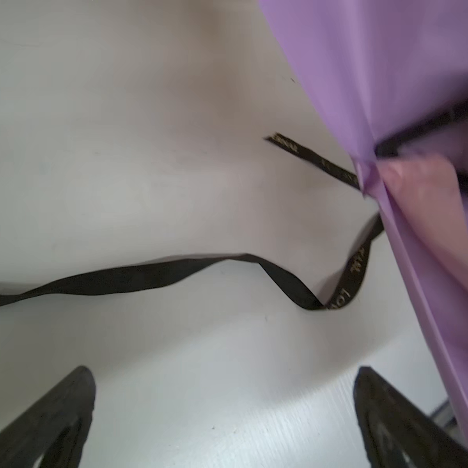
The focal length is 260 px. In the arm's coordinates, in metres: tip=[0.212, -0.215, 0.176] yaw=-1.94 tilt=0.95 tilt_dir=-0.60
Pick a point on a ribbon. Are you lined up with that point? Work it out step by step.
Ribbon: pixel (135, 277)
Where the gripper would land if lowered vertically: (166, 376)
Error right in the picture: about -0.038 m
Error up in the picture: about 0.083 m
Picture right, in the arm's axes = (cos(yaw), sin(yaw)) = (cos(-1.94), sin(-1.94)) = (-0.361, -0.933)
Picture up, in the arm's axes = (-sin(yaw), cos(yaw)) = (0.933, -0.361)
Move = error right * picture right + error up * picture up = -0.038 * (-0.361, -0.933) + 0.083 * (0.933, -0.361) = (0.091, 0.005) m
New position = tip + move = (0.212, -0.215) + (0.091, 0.005) = (0.303, -0.210) m
Length of the move = sqrt(0.091^2 + 0.005^2) = 0.091 m
Lined up (within 0.02 m)? 0.091 >= 0.02, so no
